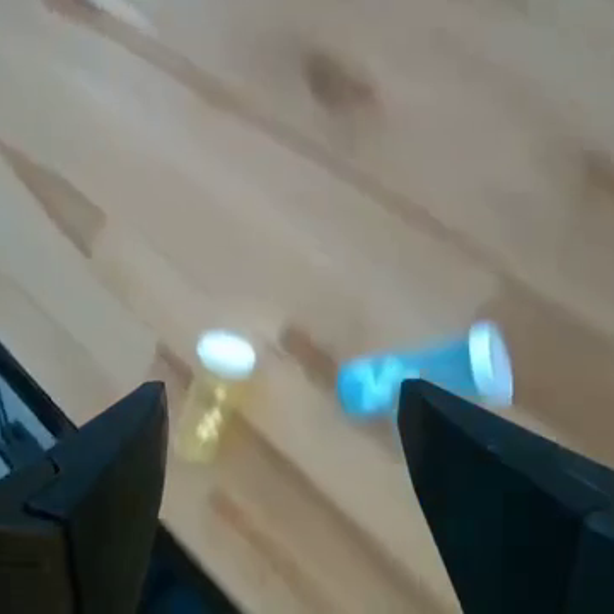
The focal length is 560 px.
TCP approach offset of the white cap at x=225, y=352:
14.5 centimetres
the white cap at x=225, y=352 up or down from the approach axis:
down
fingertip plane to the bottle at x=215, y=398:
15.9 centimetres
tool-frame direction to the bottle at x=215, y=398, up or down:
down
